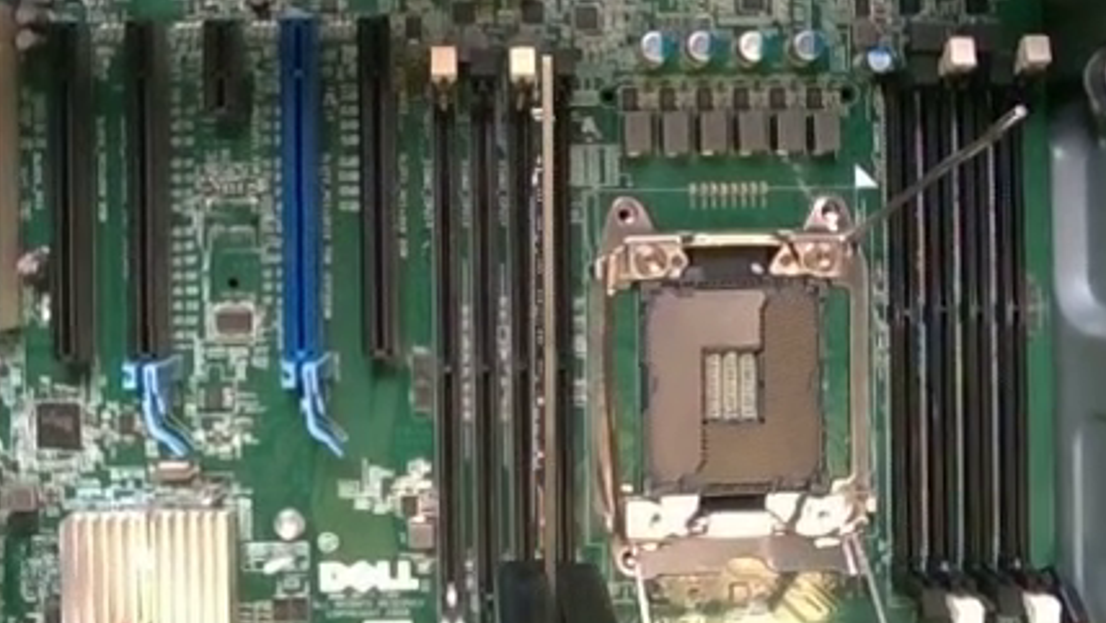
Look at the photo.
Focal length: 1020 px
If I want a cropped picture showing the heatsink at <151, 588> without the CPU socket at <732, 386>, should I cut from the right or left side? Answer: right
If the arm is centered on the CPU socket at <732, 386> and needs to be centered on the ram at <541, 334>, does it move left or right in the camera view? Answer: left
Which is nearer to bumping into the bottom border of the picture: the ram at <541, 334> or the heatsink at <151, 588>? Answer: the heatsink
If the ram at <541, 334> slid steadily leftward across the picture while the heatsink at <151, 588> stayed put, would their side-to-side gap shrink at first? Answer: yes
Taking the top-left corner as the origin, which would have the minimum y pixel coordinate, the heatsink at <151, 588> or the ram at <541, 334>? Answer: the ram
